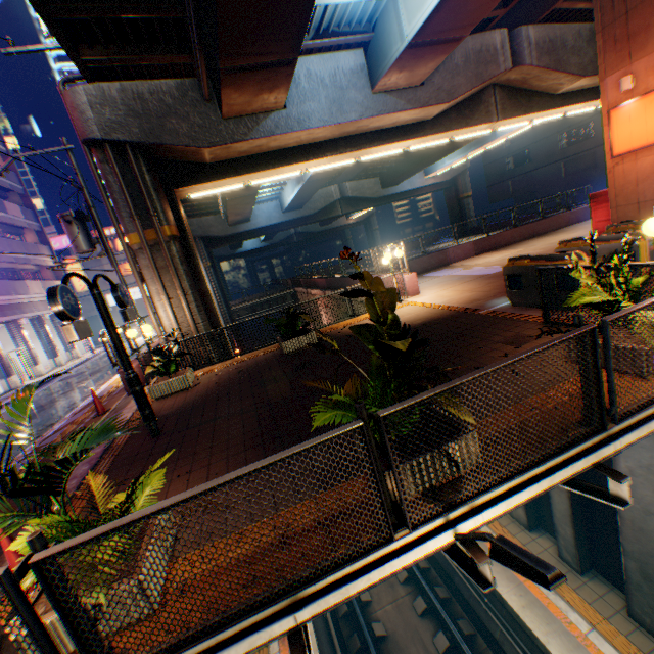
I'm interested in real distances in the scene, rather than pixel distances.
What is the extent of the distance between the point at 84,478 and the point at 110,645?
4.05m

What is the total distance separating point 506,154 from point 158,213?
48141 millimetres

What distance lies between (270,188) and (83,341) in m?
22.9

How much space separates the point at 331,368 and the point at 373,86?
34.1 ft

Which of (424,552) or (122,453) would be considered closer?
(424,552)

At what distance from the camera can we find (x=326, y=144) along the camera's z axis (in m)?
13.0

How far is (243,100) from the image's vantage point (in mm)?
9953

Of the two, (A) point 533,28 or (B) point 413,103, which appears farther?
(A) point 533,28

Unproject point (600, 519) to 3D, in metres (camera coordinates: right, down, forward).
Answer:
(6.01, 4.24, 7.20)

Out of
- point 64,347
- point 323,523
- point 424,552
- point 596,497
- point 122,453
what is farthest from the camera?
point 64,347

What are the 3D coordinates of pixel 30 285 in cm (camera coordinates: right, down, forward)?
(-2231, -311, 2458)

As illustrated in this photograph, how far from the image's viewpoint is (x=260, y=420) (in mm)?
6094

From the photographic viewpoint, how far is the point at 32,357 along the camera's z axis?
22906 mm

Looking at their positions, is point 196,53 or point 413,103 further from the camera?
point 413,103

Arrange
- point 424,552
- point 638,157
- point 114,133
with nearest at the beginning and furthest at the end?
point 424,552, point 114,133, point 638,157

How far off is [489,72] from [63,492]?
1769 cm

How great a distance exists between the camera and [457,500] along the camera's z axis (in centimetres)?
303

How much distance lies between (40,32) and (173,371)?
83209mm

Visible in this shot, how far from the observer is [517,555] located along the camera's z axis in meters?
2.14

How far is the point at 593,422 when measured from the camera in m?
3.45

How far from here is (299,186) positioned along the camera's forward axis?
79.0 ft

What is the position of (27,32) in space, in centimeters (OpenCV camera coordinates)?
(-5122, -5035, 5584)

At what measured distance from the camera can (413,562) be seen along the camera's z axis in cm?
322
